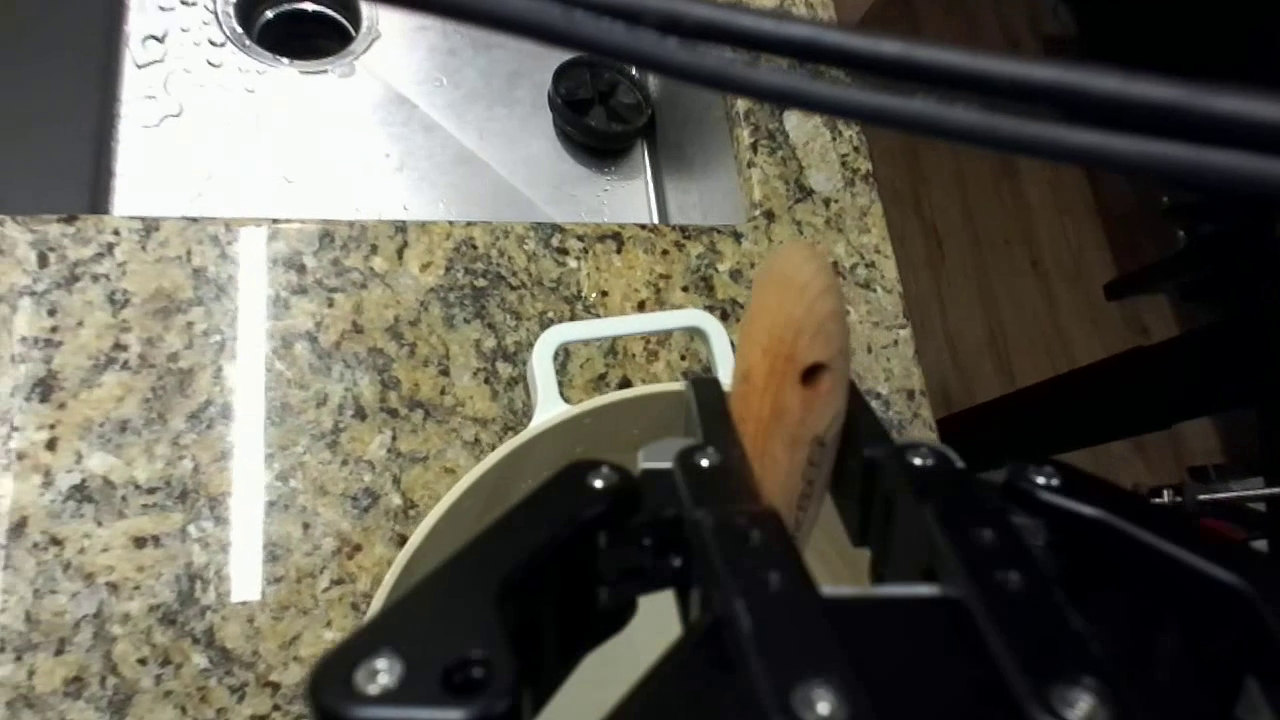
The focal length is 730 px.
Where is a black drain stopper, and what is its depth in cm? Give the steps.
Pixel: (597, 96)
Edges: (548, 91), (650, 118)
Size in pixels = √((650 − 548)² + (118 − 91)²) = 106 px
Actual size ≈ 8.4 cm
Distance from the camera = focal length × actual size ÷ size in pixels = 730 × 8.4 ÷ 106 = 57.8 cm
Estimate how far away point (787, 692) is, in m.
0.070
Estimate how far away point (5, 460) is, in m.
0.300
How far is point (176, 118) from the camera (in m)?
0.517
